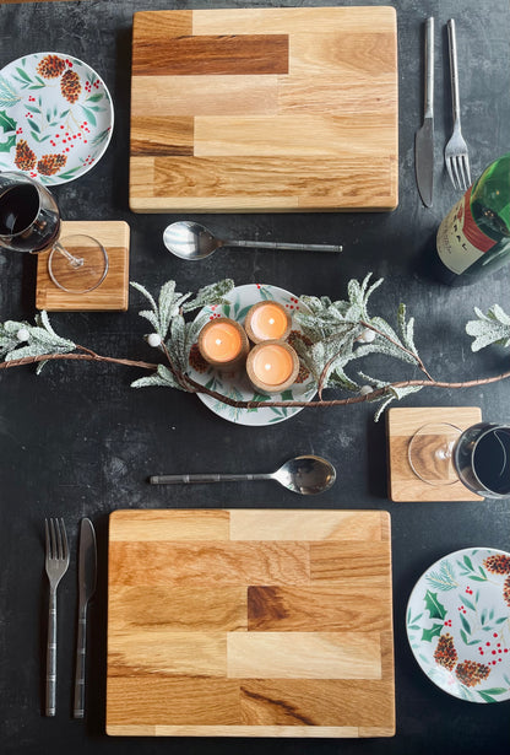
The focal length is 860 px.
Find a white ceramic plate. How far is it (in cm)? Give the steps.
Pixel: (240, 379)
Endpoints: (248, 284), (249, 424)
Size in the image = √((249 − 248)² + (424 − 284)²) = 140 px
Physical size ≈ 15.2 cm
Distance = focal length × physical size / size in the image = 860 × 15.2 / 140 = 93.4 cm
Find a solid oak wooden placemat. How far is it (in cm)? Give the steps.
Pixel: (249, 623)
Endpoints: (109, 620), (391, 627)
Size in the image = √((391 − 109)² + (627 − 620)²) = 282 px
Physical size ≈ 29.8 cm
Distance = focal length × physical size / size in the image = 860 × 29.8 / 282 = 90.9 cm
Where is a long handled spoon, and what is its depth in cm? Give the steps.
Pixel: (286, 475)
Endpoints: (148, 480), (335, 473)
Size in the image = √((335 − 148)² + (480 − 473)²) = 187 px
Physical size ≈ 20.4 cm
Distance = focal length × physical size / size in the image = 860 × 20.4 / 187 = 93.8 cm
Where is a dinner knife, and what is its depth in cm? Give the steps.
Pixel: (83, 604)
Endpoints: (79, 717), (88, 521)
Size in the image = √((88 − 79)² + (717 − 521)²) = 196 px
Physical size ≈ 21.3 cm
Distance = focal length × physical size / size in the image = 860 × 21.3 / 196 = 93.5 cm
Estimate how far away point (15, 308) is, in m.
0.971
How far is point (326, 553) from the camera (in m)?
0.913
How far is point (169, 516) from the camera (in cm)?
92.1
